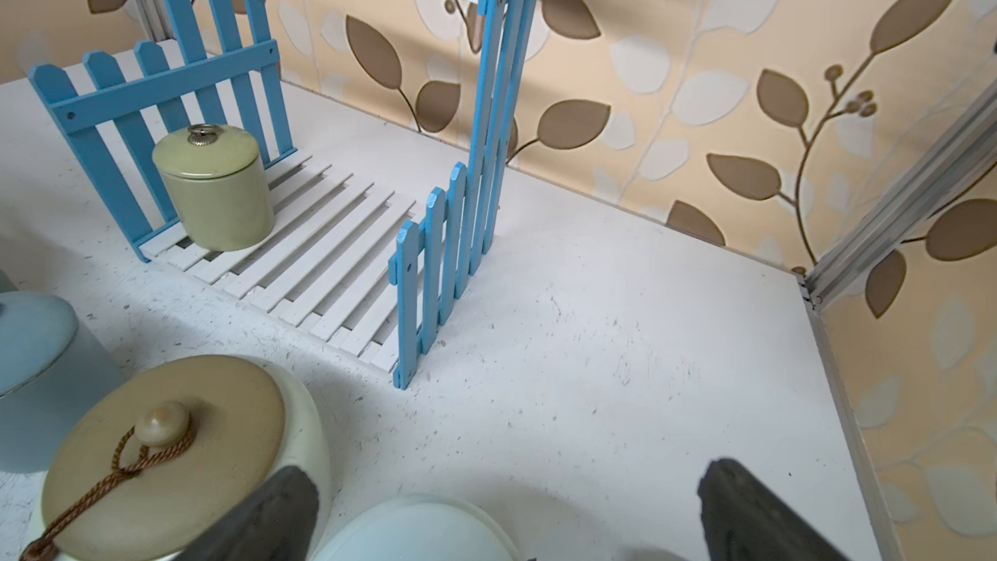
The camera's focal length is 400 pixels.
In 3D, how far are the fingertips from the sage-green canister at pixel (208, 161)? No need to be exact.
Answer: approx. 380 mm
